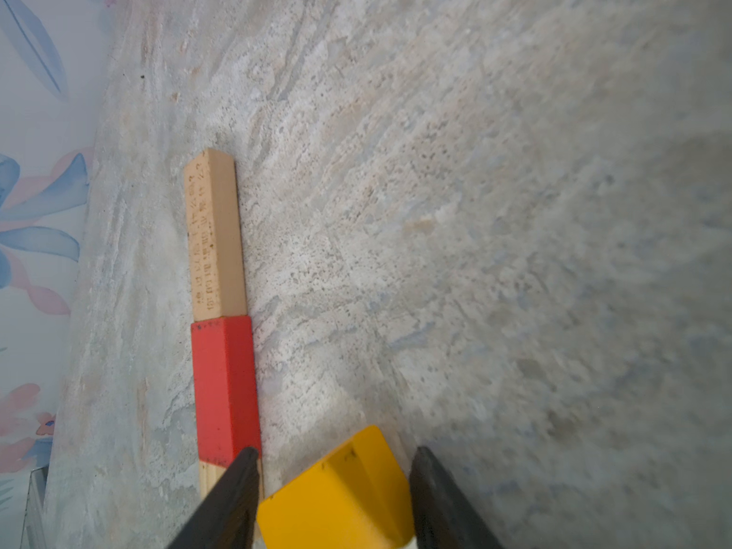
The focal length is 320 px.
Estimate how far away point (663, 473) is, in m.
0.066
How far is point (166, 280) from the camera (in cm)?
20.2
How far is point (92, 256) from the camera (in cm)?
29.8
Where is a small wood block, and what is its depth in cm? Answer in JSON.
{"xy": [211, 194], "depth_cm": 14.6}
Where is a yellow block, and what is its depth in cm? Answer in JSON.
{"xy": [337, 519], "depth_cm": 9.5}
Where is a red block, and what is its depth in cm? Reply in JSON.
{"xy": [221, 338], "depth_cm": 13.8}
